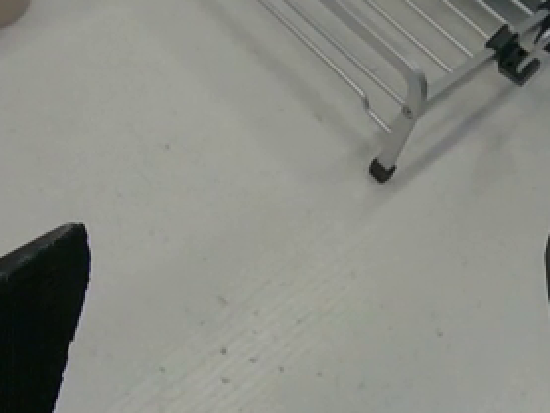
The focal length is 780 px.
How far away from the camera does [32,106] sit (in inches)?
19.22

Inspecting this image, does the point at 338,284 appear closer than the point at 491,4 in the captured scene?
Yes

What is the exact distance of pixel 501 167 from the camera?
1.690ft

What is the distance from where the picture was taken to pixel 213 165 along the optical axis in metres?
0.485

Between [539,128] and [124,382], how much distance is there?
1.074 feet

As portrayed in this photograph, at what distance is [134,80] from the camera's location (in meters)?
0.509

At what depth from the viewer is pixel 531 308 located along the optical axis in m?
0.464

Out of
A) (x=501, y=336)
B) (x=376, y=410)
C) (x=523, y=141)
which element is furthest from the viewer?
(x=523, y=141)

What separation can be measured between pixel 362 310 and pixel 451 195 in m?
0.105

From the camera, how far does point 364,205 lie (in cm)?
48.5

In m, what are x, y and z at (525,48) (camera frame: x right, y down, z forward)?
(0.168, -0.106, 0.499)

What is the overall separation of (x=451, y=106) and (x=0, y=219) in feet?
0.983

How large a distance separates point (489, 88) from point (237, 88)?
18.5 centimetres

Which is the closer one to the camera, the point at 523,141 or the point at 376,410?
the point at 376,410

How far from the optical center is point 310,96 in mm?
522

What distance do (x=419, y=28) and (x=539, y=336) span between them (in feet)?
0.799

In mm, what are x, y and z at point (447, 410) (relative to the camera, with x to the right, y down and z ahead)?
(95, 111, 426)

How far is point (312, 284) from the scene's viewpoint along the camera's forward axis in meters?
0.453

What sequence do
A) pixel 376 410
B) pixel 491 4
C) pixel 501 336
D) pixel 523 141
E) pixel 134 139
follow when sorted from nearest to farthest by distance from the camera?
pixel 376 410
pixel 501 336
pixel 134 139
pixel 523 141
pixel 491 4

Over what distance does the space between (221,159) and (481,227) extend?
0.559 ft

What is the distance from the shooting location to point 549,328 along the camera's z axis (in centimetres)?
45.8

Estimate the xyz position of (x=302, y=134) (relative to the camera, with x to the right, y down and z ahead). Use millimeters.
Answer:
(19, -48, 506)

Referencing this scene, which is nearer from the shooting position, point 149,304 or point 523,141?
point 149,304
